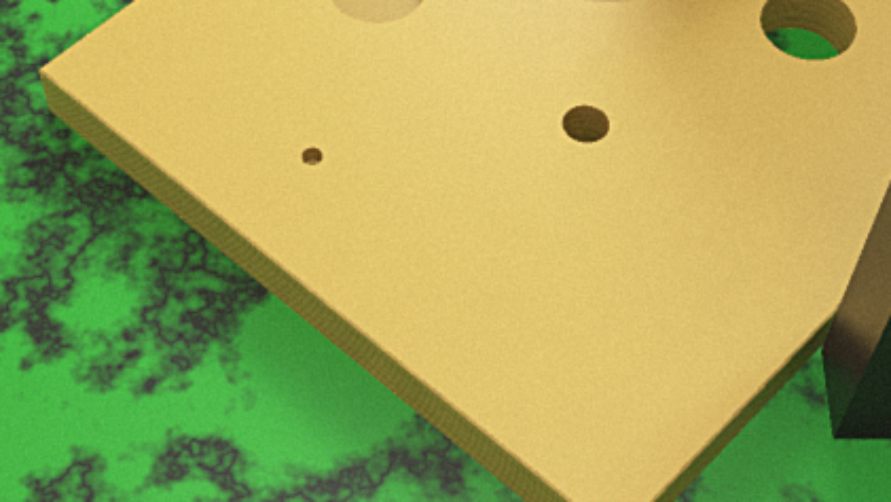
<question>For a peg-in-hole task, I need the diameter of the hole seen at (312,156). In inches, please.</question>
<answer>0.2 inches</answer>
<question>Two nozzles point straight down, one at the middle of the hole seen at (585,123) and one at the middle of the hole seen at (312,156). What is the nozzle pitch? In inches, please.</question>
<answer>2.2 inches</answer>
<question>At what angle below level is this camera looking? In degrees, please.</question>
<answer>56 deg</answer>
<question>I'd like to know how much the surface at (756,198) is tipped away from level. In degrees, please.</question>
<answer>0 deg</answer>
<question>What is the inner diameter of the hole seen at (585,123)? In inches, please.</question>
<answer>0.4 inches</answer>
